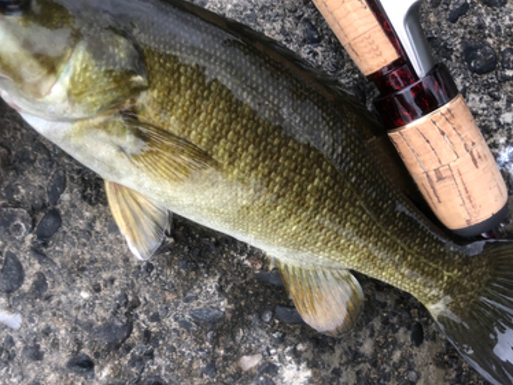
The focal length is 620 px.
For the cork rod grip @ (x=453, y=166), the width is 1.0 inches.
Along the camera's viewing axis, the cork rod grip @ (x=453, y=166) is 7.7 inches out.
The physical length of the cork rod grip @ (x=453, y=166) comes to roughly 1.5 inches.
